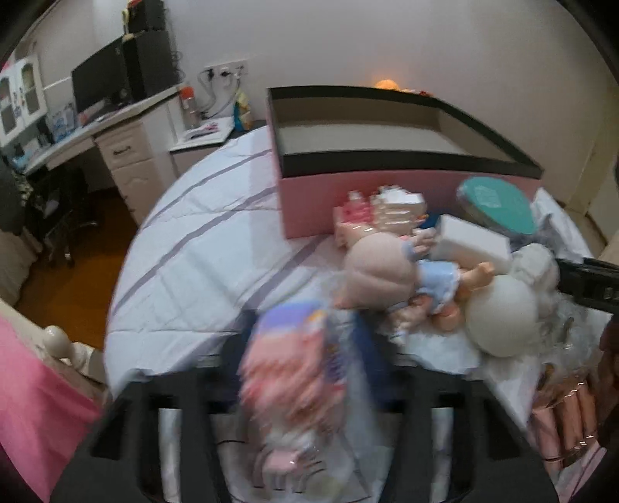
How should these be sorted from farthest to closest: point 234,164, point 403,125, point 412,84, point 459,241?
point 412,84, point 403,125, point 234,164, point 459,241

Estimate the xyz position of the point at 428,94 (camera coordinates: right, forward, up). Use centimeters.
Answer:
(74.2, 104.1, 95.1)

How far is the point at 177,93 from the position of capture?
911 millimetres

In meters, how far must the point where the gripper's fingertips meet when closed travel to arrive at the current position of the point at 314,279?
0.02

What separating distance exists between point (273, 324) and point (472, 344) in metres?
0.11

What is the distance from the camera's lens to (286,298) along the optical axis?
0.12 metres

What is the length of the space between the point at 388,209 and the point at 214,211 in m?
0.13

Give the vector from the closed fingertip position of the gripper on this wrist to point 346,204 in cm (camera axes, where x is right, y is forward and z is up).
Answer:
(2.6, 0.9, 6.4)

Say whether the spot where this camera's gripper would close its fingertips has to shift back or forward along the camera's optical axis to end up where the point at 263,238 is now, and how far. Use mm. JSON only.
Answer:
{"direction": "forward", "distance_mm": 25}

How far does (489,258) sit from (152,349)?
0.19 metres

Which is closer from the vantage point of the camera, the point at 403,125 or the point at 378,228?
the point at 378,228

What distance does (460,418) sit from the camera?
0.05m

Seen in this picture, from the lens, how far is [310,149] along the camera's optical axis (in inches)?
9.36

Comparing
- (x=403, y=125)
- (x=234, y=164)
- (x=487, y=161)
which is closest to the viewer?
(x=487, y=161)

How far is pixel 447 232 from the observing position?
0.11m

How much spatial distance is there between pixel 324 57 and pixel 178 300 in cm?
135.3

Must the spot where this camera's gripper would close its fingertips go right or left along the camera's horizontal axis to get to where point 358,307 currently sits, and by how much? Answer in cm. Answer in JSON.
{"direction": "right", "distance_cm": 2.8}

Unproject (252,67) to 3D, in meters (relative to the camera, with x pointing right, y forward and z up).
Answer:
(-0.275, 0.967, 1.003)

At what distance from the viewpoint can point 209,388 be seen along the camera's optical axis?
0.209ft

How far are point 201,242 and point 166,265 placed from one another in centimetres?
2.9

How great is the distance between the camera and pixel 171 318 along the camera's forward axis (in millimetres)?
115

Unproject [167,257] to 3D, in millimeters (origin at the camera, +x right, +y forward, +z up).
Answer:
(-93, 144, -2)

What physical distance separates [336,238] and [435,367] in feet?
0.32

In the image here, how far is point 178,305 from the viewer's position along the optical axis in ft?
0.40

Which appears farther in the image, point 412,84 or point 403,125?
point 412,84

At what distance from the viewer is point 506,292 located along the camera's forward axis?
0.09 m

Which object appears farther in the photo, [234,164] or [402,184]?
[234,164]
